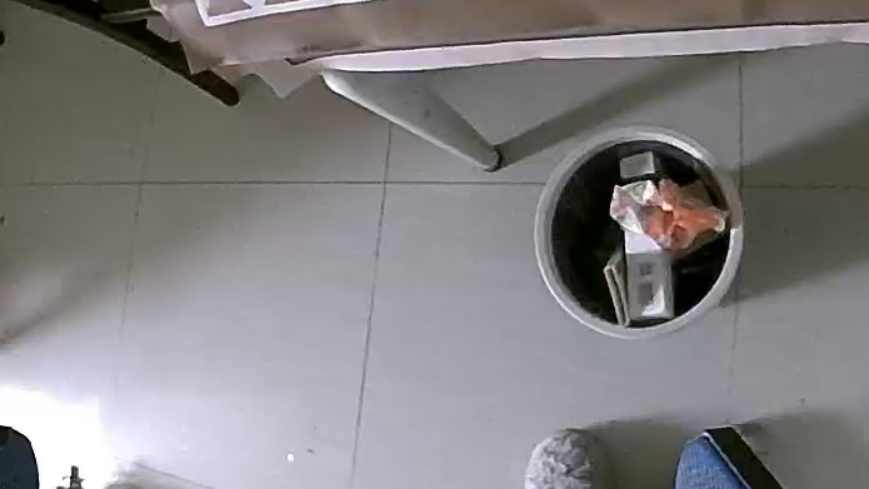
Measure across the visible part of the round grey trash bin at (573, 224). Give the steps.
Actual span ≈ 25.2 cm
Edge pixels: (638, 126), (638, 338)
Apparent span = 338 − 126 = 212 px
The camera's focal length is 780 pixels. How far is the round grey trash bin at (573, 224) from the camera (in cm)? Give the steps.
Distance = focal length × actual span ÷ apparent span = 780 × 25.2 ÷ 212 = 92.7 cm
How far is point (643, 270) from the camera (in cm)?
85.8
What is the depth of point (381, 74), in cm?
87.3
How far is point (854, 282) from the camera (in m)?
0.941
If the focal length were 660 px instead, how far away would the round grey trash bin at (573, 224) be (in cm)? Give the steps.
Distance = focal length × actual span ÷ apparent span = 660 × 25.2 ÷ 212 = 78.5 cm
